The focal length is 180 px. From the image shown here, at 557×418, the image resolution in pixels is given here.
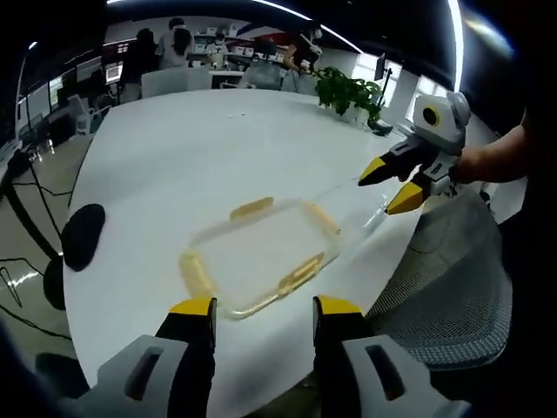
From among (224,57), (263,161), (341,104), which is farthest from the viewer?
(224,57)

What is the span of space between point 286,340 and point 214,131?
45.3 cm

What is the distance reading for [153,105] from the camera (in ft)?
1.928

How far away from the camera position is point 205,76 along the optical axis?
874 mm

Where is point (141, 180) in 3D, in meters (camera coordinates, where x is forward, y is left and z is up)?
(0.256, 0.230, 0.054)

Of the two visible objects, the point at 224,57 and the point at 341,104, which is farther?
the point at 224,57

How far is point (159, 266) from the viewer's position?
0.559 feet

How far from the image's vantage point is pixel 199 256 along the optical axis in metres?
0.190

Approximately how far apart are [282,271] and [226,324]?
84 mm

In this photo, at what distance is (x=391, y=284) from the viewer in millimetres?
199

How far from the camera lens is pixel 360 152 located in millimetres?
491

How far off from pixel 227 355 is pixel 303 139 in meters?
0.478

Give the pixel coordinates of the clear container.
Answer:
[259,255]

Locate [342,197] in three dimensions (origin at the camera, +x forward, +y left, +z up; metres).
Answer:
(0.310, -0.120, 0.026)

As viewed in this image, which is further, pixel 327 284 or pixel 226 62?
pixel 226 62

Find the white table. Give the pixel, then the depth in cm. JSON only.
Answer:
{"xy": [191, 149], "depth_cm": 34.3}

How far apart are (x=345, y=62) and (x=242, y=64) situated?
2.843 metres

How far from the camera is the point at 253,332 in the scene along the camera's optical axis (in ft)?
0.476

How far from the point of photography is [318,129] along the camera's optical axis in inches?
21.99
